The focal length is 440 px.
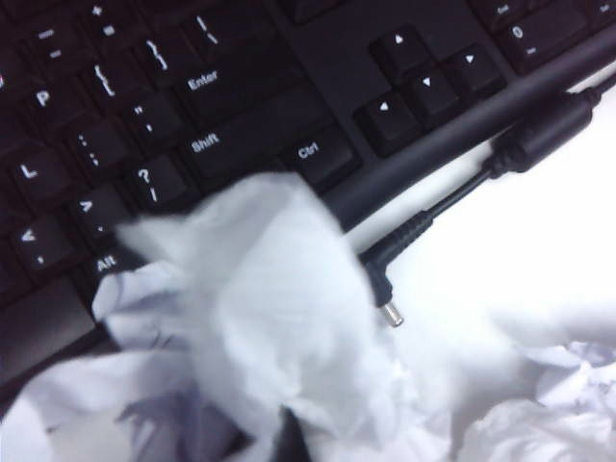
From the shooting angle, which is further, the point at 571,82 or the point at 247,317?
the point at 571,82

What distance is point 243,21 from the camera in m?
0.141

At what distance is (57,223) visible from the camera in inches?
4.86

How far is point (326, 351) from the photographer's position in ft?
0.341

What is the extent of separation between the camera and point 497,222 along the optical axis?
0.521 feet

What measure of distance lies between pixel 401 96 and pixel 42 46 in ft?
0.366

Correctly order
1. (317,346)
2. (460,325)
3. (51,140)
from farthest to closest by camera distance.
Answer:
1. (460,325)
2. (51,140)
3. (317,346)

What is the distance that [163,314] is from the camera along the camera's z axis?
121mm

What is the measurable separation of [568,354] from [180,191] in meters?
0.127

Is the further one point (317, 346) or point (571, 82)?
point (571, 82)

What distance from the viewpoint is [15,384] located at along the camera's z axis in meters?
0.116

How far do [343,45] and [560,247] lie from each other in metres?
0.104

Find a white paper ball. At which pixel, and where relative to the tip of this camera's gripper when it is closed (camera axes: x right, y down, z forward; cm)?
[260, 297], offset (-0.4, -2.2, 1.1)

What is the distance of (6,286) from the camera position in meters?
0.119

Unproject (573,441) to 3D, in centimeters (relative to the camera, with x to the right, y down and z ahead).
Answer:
(7.1, 5.8, 12.0)

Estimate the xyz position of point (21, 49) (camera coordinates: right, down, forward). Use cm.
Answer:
(-8.8, -5.5, 13.0)

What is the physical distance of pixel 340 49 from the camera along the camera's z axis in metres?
0.144

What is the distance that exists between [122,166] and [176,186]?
0.054 ft
